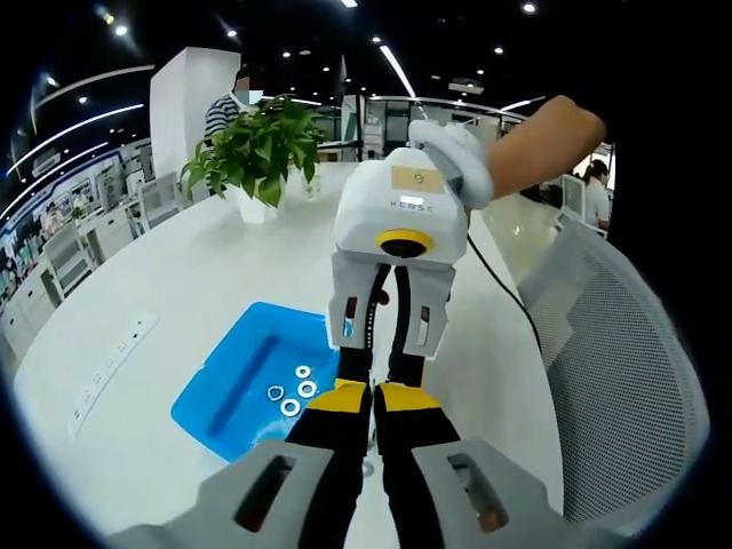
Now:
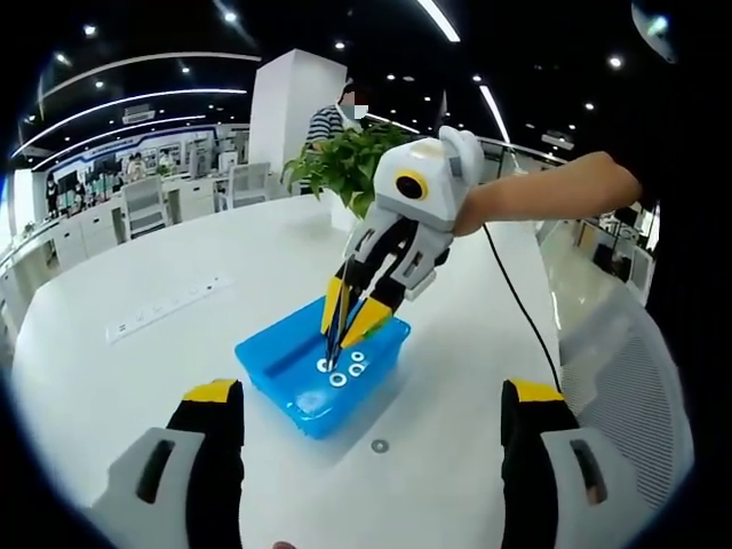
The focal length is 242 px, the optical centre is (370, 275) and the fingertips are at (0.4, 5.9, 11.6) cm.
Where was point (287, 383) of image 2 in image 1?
[237, 432]
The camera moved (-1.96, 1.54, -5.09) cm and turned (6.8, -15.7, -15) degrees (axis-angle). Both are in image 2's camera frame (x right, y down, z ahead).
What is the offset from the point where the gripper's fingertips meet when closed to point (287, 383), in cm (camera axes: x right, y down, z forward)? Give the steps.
Match in image 1: (237, 432)
Lens distortion: too large to triangulate
Depth by eye ≈ 24.1 cm
Right of the camera ≈ -9.4 cm
Down from the camera ≈ 12.2 cm
From the fingertips = (right, down, depth) − fingertips = (-9.4, 12.2, 24.1) − (0.4, 5.9, 11.6) = (-9.8, 6.3, 12.5) cm
If I closed now, would that point be between the fingertips? no
